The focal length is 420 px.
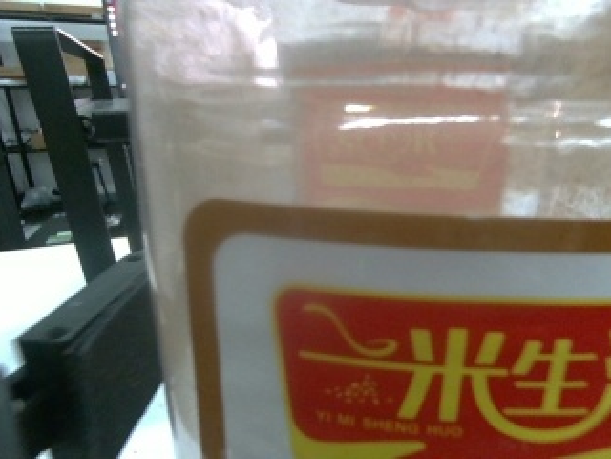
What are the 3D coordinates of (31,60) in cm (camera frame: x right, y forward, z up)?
(-10.8, 17.1, 6.7)

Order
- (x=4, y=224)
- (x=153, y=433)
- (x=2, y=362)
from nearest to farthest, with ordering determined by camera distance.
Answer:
(x=153, y=433)
(x=2, y=362)
(x=4, y=224)

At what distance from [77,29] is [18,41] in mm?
3029

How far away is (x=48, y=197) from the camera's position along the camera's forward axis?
107.79 inches

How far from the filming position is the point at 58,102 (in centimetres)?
17.7

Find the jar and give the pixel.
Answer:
[464,287]

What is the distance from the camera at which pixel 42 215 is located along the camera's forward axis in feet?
8.960

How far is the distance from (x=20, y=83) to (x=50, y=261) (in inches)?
105.54

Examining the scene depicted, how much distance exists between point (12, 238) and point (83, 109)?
2.330 m

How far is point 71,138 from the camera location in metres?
0.182

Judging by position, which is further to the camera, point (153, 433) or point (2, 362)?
point (2, 362)

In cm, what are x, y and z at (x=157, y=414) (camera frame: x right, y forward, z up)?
(-7.5, 21.5, -9.4)

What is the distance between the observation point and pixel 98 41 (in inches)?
105.25

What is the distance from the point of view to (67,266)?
40.0 centimetres

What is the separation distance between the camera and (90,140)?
0.186m

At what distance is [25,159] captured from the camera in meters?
2.760

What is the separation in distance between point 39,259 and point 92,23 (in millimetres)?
2759

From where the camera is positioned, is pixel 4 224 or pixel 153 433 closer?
pixel 153 433
